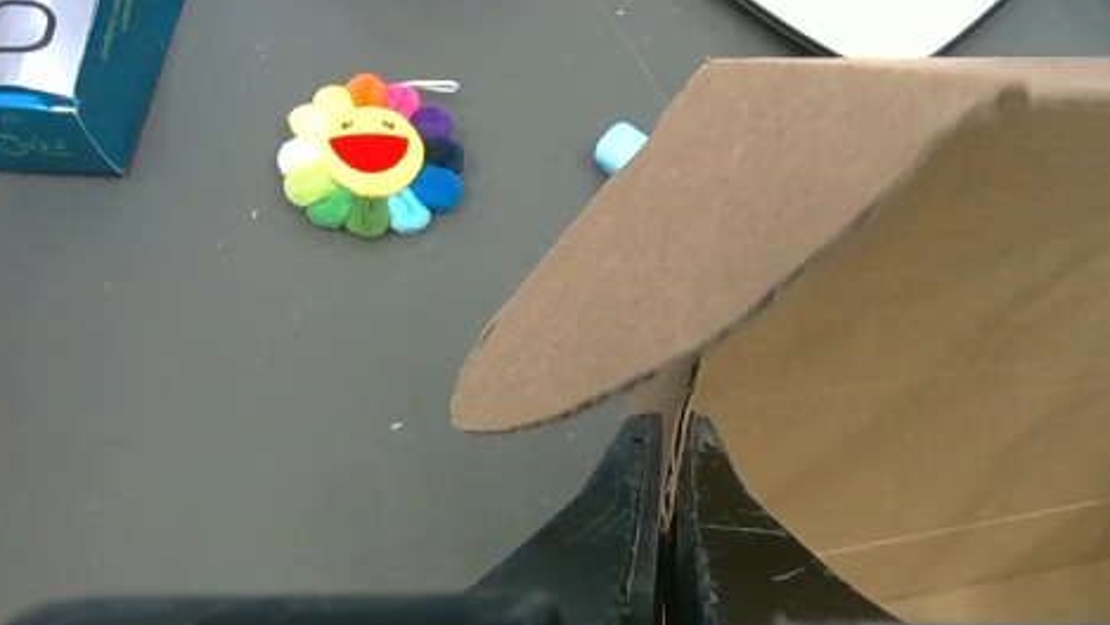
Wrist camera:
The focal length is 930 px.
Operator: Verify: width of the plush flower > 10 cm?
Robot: no
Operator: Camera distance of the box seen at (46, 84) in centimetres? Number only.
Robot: 31.5
